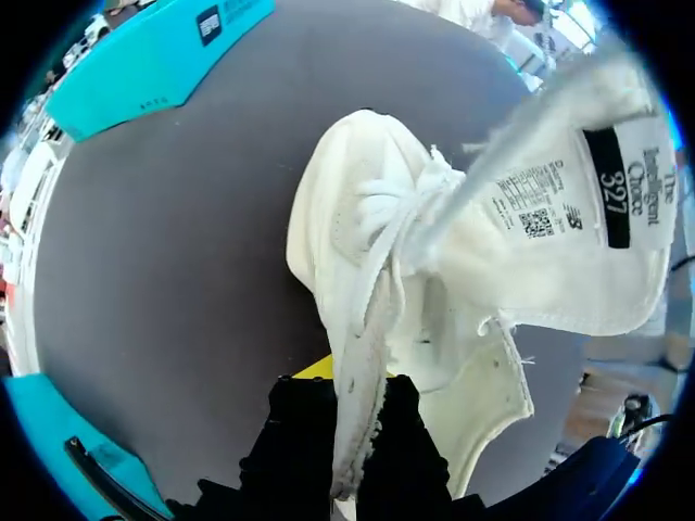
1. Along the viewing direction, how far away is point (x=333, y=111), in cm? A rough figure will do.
I'd estimate 19 cm.
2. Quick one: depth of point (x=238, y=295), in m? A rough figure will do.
It's roughly 0.15 m from the lens.
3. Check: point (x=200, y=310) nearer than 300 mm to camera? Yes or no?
yes
